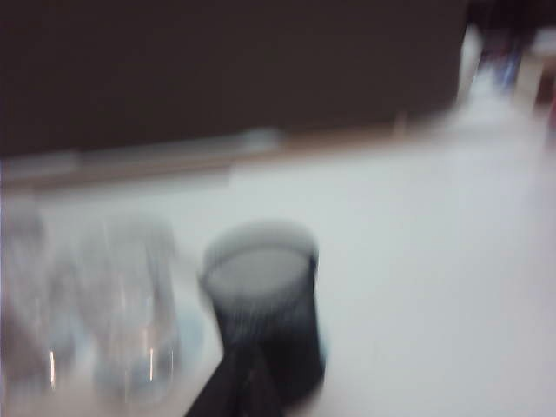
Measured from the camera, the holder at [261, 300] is 10.7 inches away.
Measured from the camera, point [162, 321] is 12.6 inches away.
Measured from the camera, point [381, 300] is 15.6 inches away.
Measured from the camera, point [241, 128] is 30.6 inches away.
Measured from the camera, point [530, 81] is 30.7 inches away.
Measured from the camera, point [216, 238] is 21.3 inches away.
